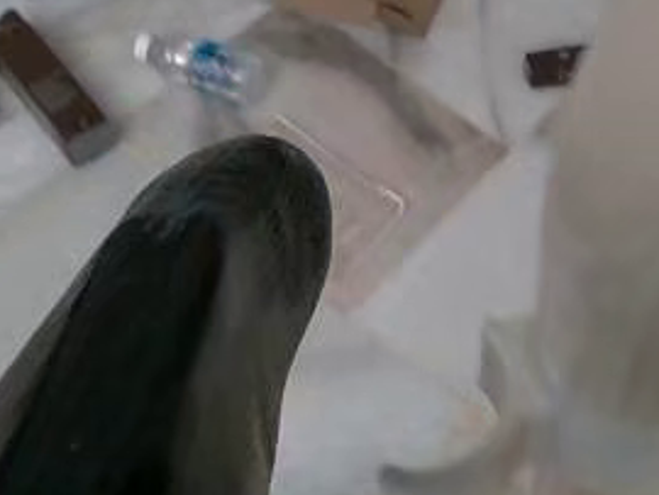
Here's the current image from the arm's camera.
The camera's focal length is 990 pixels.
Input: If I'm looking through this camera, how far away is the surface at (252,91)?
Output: roughly 0.95 m
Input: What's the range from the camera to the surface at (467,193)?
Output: roughly 0.89 m
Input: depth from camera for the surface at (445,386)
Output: roughly 0.80 m
